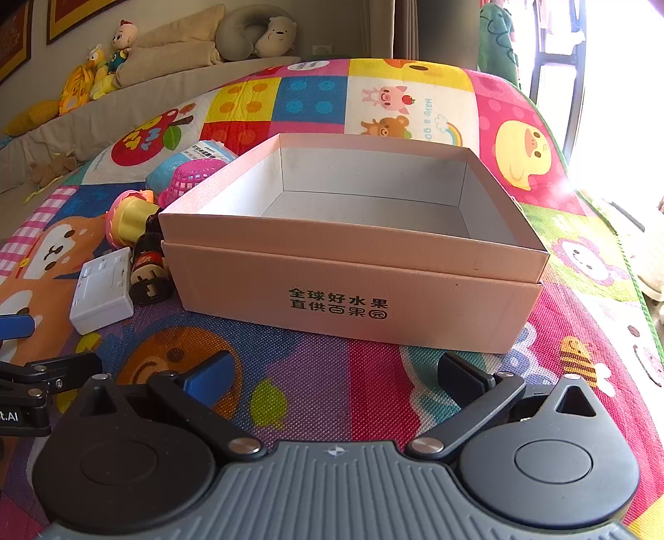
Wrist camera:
distance from camera to pixel (208, 312): 18.0cm
spatial distance pixel (557, 150) to pixel (411, 90): 27.8cm
pixel (395, 500) distance to camera: 3.9cm
pixel (411, 90) distance to camera: 39.2cm
